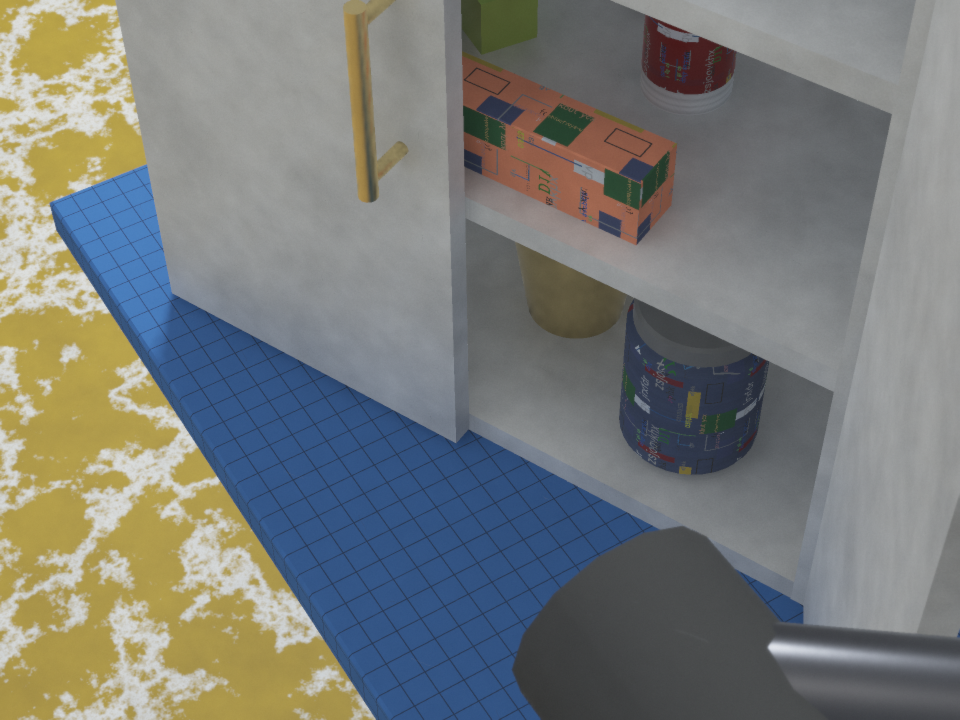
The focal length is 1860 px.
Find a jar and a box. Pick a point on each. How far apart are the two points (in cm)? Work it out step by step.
Jar: pixel (687, 394), depth ≈ 101.8 cm
Box: pixel (565, 152), depth ≈ 93.5 cm
Offset in the image plane ≈ 14.2 cm
Depth offset = 101.8 - 93.5 = 8.3 cm
Straight-line distance = sqrt(offset in the image plane^2 + depth offset^2) = sqrt(14.2^2 + 8.3^2) = 16.4 cm
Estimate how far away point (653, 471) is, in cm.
108.0
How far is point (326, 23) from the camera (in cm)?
92.5
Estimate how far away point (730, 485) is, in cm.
107.3
